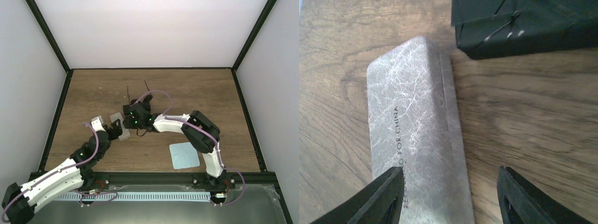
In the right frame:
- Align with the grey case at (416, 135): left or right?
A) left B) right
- A
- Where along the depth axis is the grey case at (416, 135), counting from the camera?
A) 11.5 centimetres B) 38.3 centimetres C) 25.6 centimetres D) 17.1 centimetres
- A
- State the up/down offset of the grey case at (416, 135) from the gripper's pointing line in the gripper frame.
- 0.9 centimetres up
